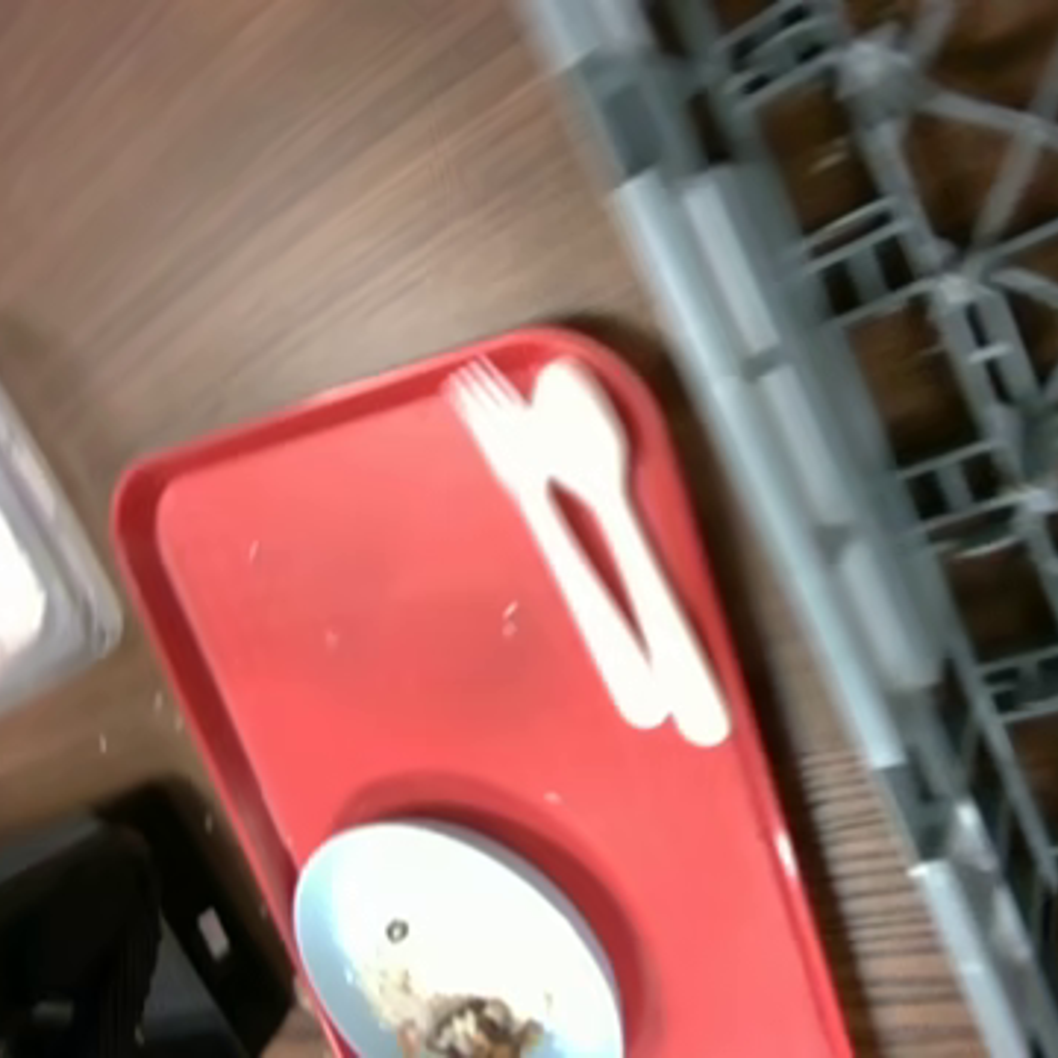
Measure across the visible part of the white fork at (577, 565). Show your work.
Actual size: about 15.8 cm
Edges: (468, 365), (662, 721)
Size in pixels = sqrt((662 - 468)^2 + (721 - 365)^2) = 405 px
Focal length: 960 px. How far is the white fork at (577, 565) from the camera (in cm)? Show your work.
Distance from the camera = focal length * actual size / size in pixels = 960 * 15.8 / 405 = 37.5 cm
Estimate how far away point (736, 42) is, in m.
0.288
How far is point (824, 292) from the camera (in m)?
0.299
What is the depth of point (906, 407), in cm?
30.8
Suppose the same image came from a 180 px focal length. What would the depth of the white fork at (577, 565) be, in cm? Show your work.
Distance from the camera = focal length * actual size / size in pixels = 180 * 15.8 / 405 = 7.0 cm
